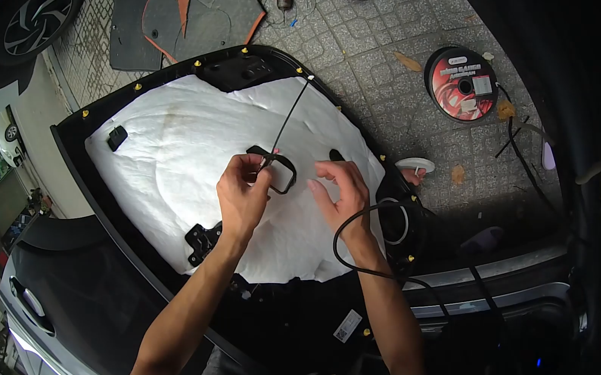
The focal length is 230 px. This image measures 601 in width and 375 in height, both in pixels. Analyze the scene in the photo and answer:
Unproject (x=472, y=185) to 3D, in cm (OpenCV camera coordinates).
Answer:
(62.9, -2.4, 68.1)

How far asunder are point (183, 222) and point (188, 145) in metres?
0.14

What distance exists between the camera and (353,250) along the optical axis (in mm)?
337

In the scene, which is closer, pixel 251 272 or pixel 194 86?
pixel 251 272

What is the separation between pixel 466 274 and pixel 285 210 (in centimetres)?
61.3

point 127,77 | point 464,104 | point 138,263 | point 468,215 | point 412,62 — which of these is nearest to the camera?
point 138,263

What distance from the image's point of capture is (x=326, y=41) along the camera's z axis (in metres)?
0.58

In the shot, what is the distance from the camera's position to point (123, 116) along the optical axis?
0.39 meters

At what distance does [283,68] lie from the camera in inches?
26.04

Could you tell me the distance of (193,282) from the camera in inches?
10.20

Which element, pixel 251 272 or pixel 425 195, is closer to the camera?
pixel 251 272

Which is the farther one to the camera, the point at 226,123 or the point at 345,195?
the point at 226,123

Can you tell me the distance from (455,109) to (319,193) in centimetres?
47.0

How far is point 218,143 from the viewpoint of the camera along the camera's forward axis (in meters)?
0.40

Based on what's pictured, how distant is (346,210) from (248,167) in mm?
164

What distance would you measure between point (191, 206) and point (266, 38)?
0.58m

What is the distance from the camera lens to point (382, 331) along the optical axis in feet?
0.99

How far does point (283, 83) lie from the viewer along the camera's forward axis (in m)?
0.53

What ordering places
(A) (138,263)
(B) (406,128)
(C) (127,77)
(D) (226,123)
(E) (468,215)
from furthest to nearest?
1. (C) (127,77)
2. (E) (468,215)
3. (B) (406,128)
4. (D) (226,123)
5. (A) (138,263)

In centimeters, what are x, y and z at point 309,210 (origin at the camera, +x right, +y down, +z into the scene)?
(1.5, 4.1, 41.3)

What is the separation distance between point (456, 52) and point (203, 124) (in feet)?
2.00

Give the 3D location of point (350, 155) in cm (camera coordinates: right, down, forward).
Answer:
(11.8, -7.7, 54.5)

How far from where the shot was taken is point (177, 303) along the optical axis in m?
0.24
